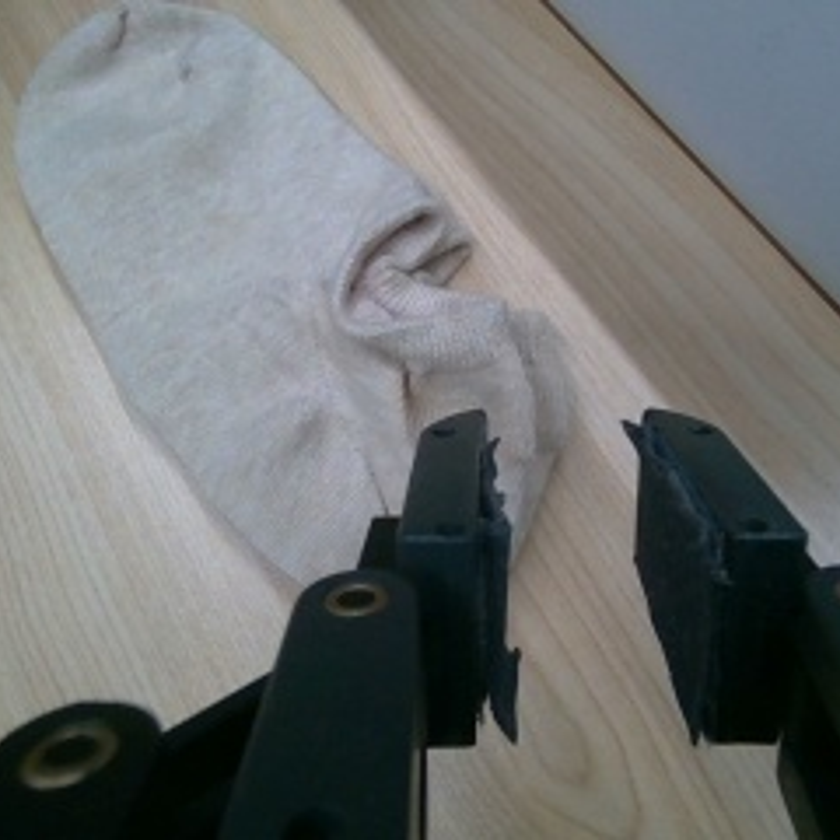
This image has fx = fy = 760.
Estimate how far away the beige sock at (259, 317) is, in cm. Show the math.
Physical size ≈ 8.8 cm
Edge pixels: (144, 421), (412, 180)
Size in pixels = √((412 - 144)² + (421 - 180)²) = 360 px
Distance from the camera = focal length × physical size / size in pixels = 760 × 8.8 / 360 = 18.6 cm
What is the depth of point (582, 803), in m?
0.147
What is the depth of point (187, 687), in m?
0.160
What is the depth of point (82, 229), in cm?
19.9
